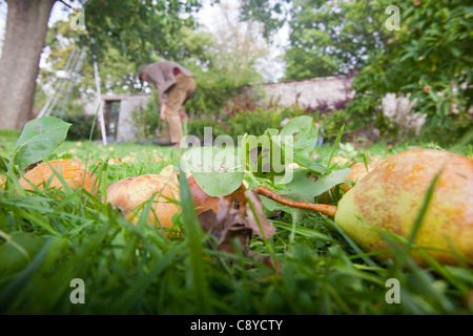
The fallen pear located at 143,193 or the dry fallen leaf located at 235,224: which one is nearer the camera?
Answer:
the dry fallen leaf
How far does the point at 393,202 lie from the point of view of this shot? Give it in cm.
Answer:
22.5 centimeters
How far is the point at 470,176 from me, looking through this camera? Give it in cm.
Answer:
20.8 centimeters
